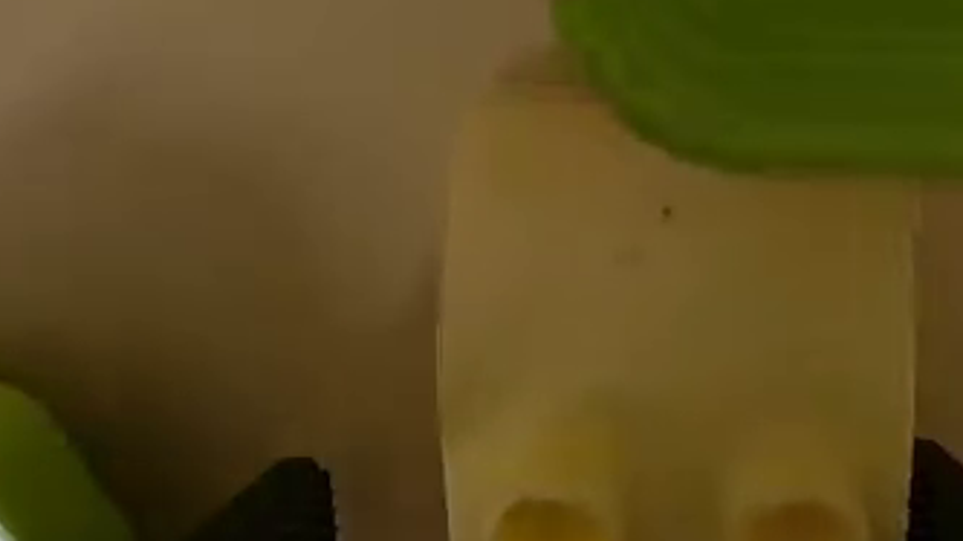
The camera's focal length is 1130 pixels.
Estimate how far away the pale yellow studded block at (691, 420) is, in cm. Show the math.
Real size: about 3.1 cm
Edge pixels: (441, 420), (912, 420)
Size in the image = 912 - 441 = 471 px
Distance from the camera = focal length * real size / size in the image = 1130 * 3.1 / 471 = 7.4 cm
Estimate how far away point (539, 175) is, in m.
0.078
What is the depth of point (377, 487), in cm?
10.5
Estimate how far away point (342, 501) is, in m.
0.106
